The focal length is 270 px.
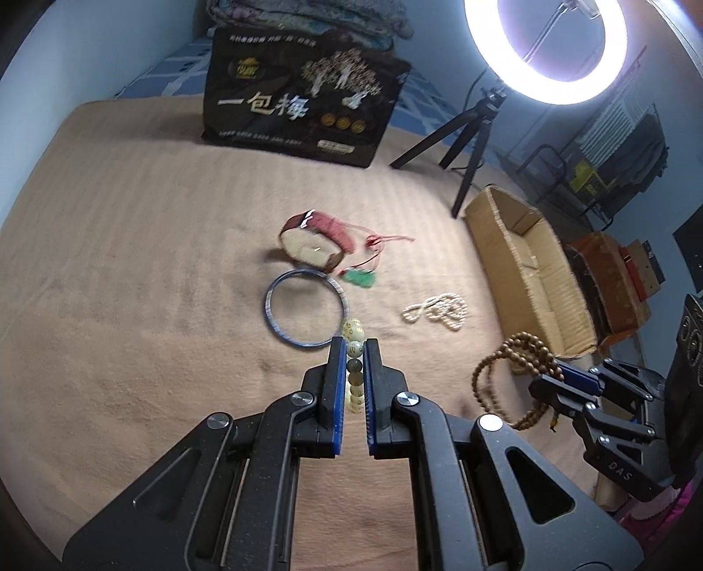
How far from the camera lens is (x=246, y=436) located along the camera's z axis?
0.067 metres

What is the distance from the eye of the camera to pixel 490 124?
29.9 cm

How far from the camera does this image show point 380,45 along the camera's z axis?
73.3 centimetres

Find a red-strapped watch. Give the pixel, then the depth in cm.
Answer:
(314, 246), 25.3 cm

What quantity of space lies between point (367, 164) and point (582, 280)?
172.5 cm

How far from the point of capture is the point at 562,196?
1.970m

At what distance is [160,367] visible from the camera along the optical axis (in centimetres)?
15.4

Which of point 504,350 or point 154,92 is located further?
point 154,92

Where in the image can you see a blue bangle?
(305, 309)

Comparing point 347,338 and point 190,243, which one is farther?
point 190,243

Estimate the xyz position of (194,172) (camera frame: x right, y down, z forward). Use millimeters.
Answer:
(-177, -117, 250)

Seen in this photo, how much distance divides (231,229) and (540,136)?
2.430 meters

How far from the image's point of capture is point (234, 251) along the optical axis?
22.4 centimetres

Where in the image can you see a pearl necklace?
(435, 309)

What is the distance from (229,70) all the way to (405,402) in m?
0.342

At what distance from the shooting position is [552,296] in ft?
1.189

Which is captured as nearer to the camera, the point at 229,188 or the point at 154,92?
the point at 229,188

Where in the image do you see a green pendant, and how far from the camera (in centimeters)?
(361, 277), 25.9 centimeters

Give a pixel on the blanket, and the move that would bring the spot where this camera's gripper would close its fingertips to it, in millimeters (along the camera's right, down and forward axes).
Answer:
(132, 263), offset (-192, -46, 48)

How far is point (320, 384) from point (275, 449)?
0.111 ft

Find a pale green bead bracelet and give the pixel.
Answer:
[353,347]

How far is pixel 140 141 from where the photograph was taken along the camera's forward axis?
240mm

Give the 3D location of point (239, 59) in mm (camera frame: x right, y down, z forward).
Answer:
(-126, -243, 209)
